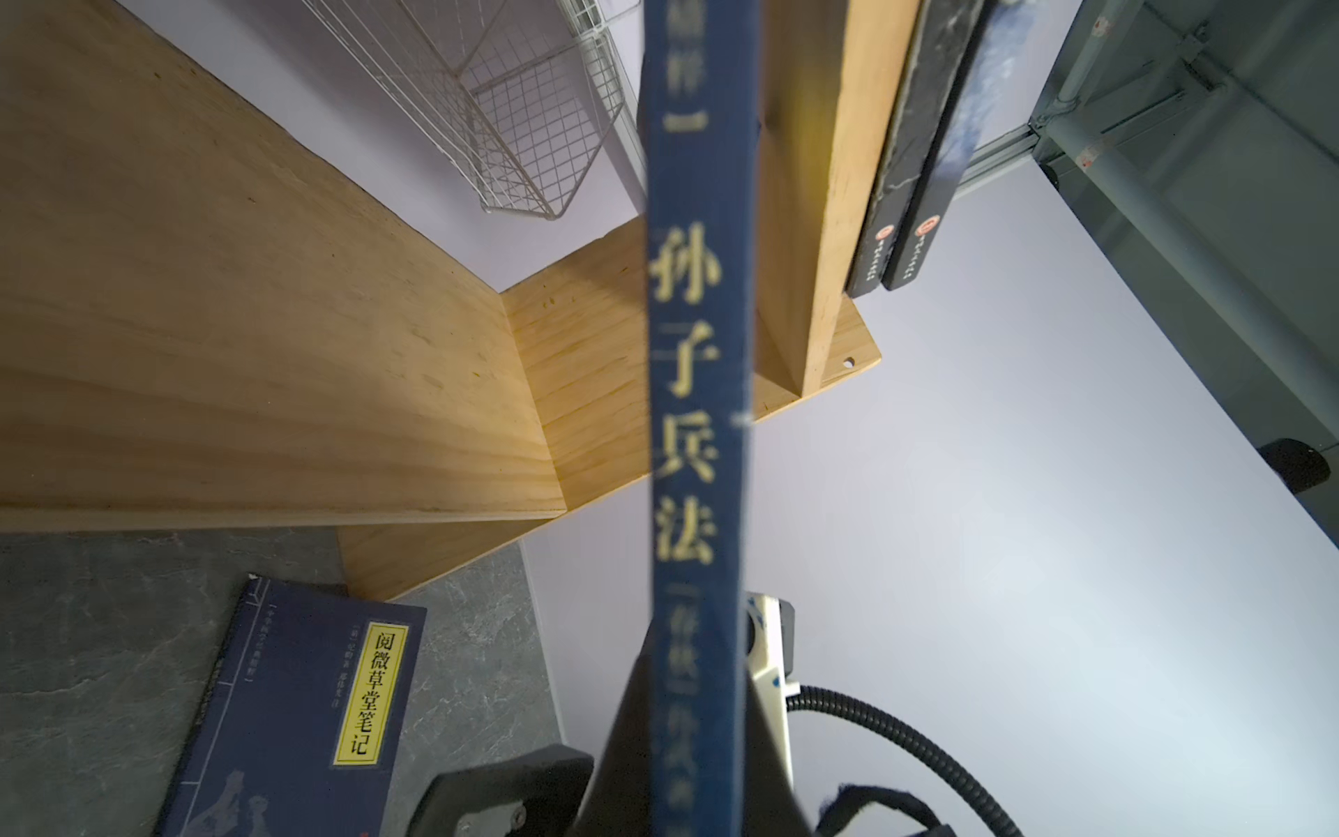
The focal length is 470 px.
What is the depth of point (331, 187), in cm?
26.5
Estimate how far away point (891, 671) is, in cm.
60.5
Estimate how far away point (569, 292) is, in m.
0.41
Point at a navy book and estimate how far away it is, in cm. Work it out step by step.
Position in the image: (286, 762)
Edges: (201, 703), (397, 745)
Size in pixels = sqrt((397 - 201)^2 + (745 - 703)^2) = 200 px
Physical size ≈ 13.0 cm
Distance = focal length * physical size / size in pixels = 470 * 13.0 / 200 = 30.6 cm
